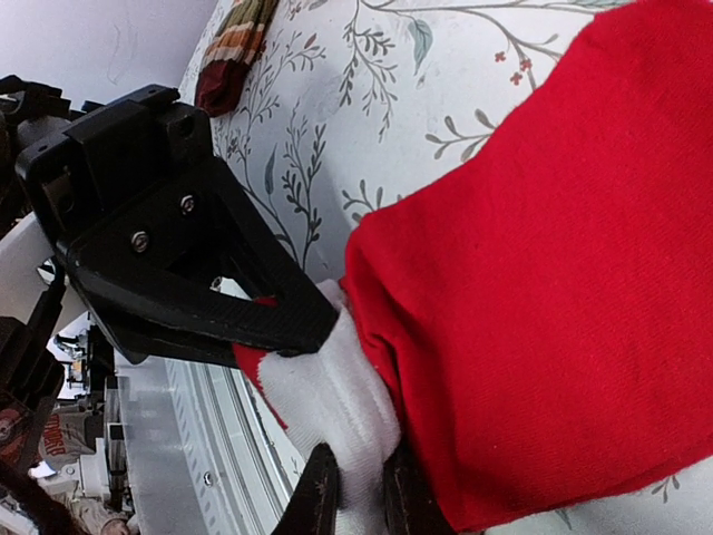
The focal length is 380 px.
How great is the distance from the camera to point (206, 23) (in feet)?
1.67

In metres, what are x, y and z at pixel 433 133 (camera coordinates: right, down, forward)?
(0.023, -0.040, 0.110)

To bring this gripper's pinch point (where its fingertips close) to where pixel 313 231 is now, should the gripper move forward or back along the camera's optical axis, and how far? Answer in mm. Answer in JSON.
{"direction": "forward", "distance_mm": 58}

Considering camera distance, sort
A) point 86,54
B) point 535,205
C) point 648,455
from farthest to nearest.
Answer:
point 86,54, point 535,205, point 648,455

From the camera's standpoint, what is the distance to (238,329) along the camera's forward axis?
9.6 centimetres

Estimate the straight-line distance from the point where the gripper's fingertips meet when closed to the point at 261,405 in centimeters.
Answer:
8.7

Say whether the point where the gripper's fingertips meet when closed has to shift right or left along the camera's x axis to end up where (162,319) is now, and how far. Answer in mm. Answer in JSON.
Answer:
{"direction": "left", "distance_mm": 58}

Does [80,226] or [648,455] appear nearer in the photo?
[648,455]

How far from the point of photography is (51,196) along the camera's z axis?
3.47 inches

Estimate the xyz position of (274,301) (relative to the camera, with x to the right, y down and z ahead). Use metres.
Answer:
(-0.024, 0.011, 0.109)

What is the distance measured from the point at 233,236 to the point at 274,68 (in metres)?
0.15

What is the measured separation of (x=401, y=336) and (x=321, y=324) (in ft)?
0.07

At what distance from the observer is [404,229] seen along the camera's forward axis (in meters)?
0.10

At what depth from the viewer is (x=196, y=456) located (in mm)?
225

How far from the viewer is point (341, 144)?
0.477 feet

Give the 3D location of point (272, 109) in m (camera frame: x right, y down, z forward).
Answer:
(-0.050, -0.090, 0.204)

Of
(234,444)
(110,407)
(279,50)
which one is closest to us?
(234,444)

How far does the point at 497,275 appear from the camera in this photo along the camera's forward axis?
80 mm

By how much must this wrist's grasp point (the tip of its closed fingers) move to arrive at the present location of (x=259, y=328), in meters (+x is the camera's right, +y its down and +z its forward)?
(-0.027, -0.036, 0.003)

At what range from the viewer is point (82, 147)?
0.09m

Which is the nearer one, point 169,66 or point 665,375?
point 665,375

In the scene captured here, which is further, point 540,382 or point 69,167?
point 69,167

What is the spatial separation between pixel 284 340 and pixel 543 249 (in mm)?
66

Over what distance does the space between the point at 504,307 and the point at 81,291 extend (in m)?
0.13

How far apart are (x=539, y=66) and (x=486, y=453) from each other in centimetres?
9.7

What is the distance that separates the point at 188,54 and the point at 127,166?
578mm

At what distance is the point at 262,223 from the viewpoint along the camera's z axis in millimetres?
118
